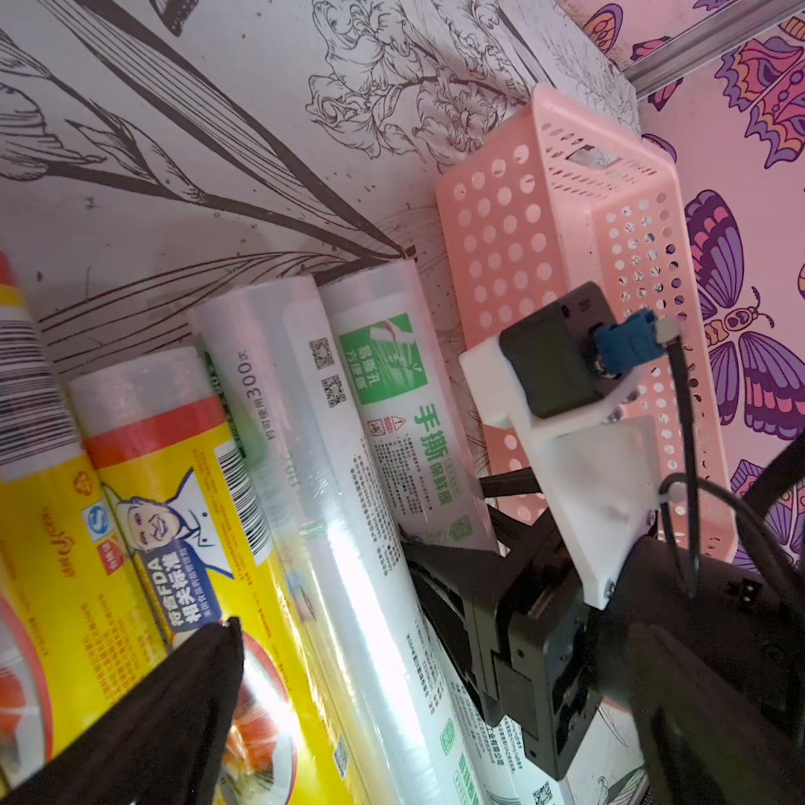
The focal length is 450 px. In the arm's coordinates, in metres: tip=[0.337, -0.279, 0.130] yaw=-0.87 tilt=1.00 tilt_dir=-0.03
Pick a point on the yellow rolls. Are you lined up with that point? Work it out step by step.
Yellow rolls: pixel (23, 431)
Where the gripper would land, going straight down: (264, 596)
Error right in the image ≈ -0.066 m
Error up in the image ≈ 0.045 m
Image right, in the arm's axes = (cos(yaw), sin(yaw)) = (cos(-0.87), sin(-0.87)) = (0.645, -0.764)
Image up, in the arm's axes = (-sin(yaw), cos(yaw)) = (0.764, 0.645)
Move = error right × image right + error up × image up = -0.066 × (0.645, -0.764) + 0.045 × (0.764, 0.645) = (-0.008, 0.079) m
New position = tip + move = (0.337, -0.279) + (-0.008, 0.079) = (0.329, -0.200) m
Distance to move = √((-0.008)² + 0.079²) = 0.079 m
Lined up (within 0.02 m)? 0.079 ≥ 0.02, so no
